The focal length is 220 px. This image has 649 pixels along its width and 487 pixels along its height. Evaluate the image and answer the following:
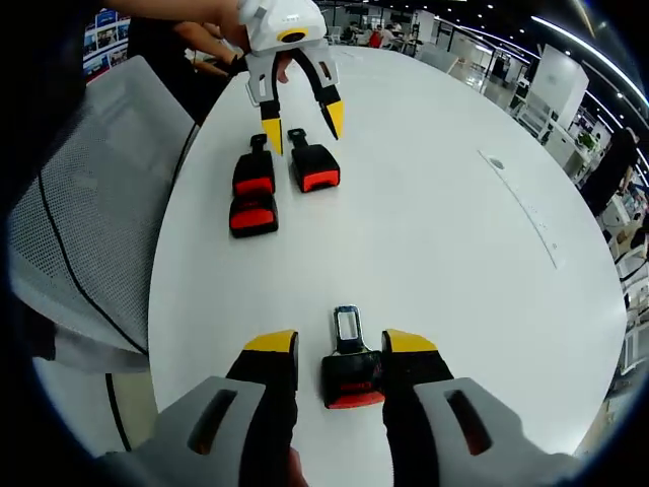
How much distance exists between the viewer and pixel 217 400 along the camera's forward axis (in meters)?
0.05

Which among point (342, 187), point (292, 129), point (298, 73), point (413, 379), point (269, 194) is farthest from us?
point (298, 73)

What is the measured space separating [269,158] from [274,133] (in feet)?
0.12

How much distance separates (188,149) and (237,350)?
14.92 inches

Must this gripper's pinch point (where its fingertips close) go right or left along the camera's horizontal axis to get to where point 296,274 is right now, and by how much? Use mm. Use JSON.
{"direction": "left", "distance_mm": 38}

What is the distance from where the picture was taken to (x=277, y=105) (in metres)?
0.20

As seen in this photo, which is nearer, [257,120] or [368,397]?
[368,397]

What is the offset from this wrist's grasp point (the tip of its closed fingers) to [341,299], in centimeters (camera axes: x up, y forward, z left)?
(1.1, 6.7, -0.4)

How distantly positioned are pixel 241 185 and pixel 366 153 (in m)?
0.20

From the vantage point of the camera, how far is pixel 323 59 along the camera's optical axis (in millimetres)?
180

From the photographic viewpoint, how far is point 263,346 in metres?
0.09

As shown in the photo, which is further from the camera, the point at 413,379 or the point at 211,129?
the point at 211,129

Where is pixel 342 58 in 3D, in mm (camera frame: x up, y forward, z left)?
(911, 766, -49)

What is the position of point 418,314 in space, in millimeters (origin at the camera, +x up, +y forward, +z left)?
(-67, 188, -83)

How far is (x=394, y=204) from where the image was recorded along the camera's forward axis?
261mm

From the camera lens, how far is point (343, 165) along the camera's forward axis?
0.30 meters

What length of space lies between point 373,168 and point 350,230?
0.397ft

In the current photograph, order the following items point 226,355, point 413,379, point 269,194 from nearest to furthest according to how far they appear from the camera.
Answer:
point 413,379
point 226,355
point 269,194

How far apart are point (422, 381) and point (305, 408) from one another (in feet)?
0.41

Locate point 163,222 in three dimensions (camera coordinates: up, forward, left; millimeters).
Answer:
(29, 224, 226)

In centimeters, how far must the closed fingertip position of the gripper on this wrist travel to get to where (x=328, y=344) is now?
5.1

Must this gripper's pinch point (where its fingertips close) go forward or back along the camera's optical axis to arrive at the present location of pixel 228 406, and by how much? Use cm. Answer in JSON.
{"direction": "back", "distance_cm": 7.9}

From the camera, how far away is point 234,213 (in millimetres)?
201

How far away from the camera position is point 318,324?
17.9cm

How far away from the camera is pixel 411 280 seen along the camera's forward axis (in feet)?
0.68

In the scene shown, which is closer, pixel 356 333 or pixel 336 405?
pixel 336 405

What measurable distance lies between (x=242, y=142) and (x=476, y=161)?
45.9 centimetres
